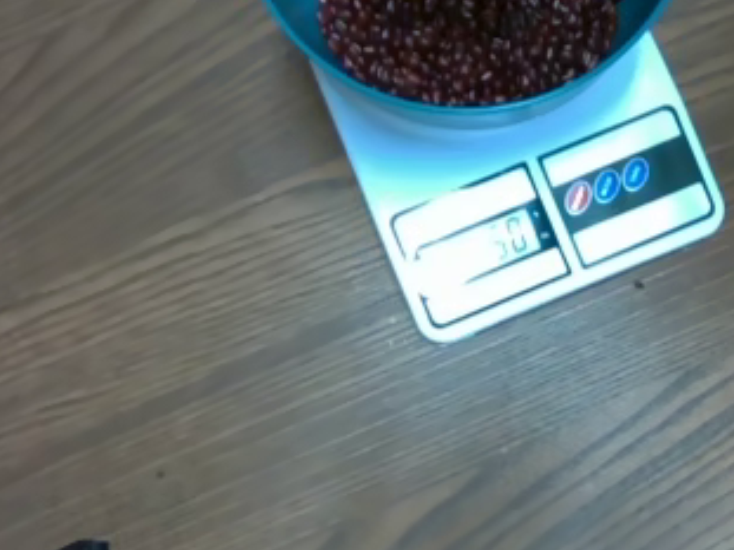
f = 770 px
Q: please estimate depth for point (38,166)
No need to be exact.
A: ~16 in
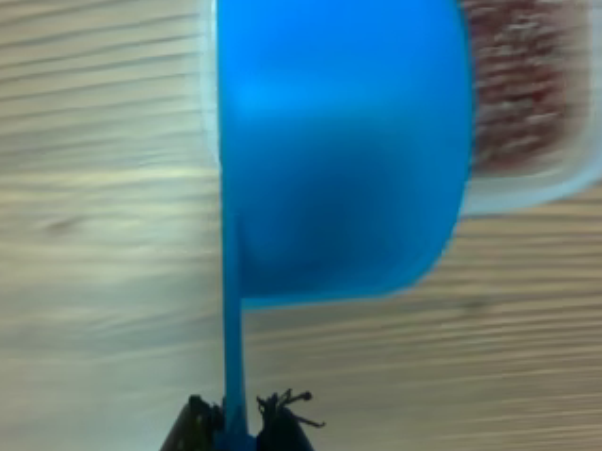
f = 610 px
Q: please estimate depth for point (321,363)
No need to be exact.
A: ~12 in
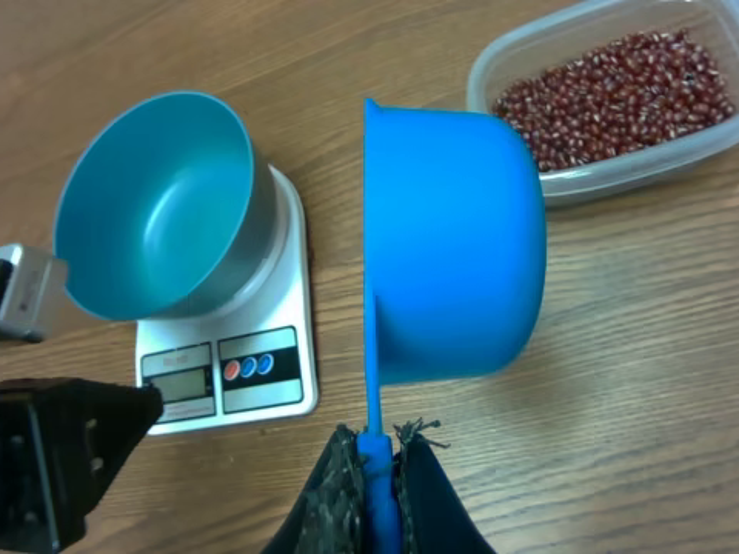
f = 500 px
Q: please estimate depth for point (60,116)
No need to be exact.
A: ~23 in
